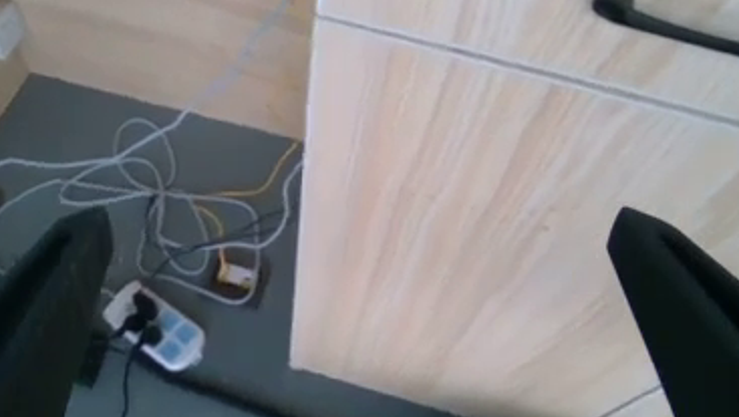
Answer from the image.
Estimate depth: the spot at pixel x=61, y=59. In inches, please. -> 47.6
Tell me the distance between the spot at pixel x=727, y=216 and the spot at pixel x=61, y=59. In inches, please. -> 43.8
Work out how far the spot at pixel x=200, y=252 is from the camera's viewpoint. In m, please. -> 1.125
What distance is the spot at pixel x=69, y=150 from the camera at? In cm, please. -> 117.9
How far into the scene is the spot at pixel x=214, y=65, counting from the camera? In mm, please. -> 1137
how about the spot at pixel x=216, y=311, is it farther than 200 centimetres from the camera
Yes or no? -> no
